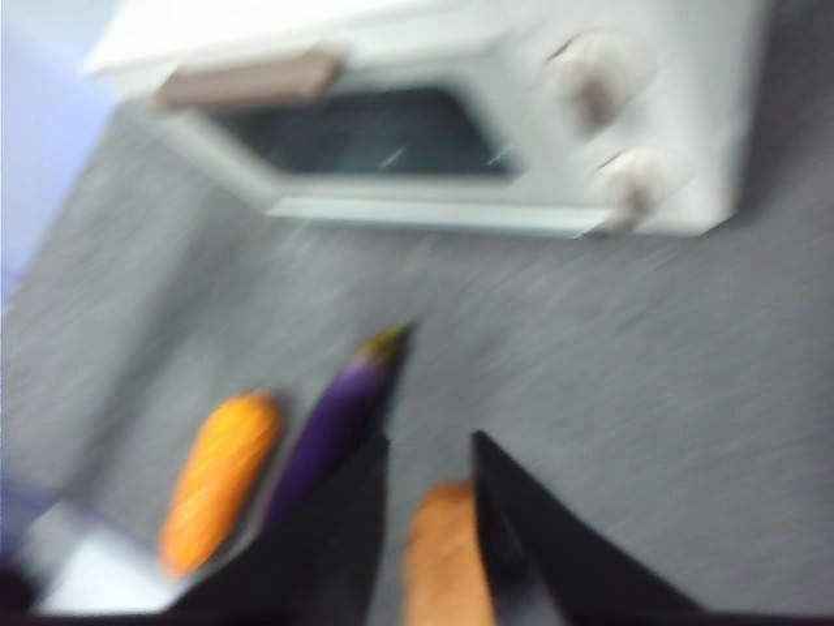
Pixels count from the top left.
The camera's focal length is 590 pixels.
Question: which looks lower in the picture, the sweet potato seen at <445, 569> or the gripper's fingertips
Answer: The sweet potato seen at <445, 569> is lower in the picture.

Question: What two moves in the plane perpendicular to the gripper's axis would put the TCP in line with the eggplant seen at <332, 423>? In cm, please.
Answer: In the gripper frame, pointing the fingers straight at the eggplant seen at <332, 423> calls for a shift of 6.1 centimetres to the left and 13.2 centimetres down.

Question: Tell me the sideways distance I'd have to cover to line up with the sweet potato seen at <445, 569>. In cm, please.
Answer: 0.8 centimetres to the right to line up with the sweet potato seen at <445, 569>.

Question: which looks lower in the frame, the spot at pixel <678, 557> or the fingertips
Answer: In the frame, the spot at pixel <678, 557> appears lower than the fingertips.

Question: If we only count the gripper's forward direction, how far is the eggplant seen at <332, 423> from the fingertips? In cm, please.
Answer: 22.2 centimetres more.

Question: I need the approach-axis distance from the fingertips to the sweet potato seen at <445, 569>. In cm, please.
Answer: About 11.6 centimetres along the axis.

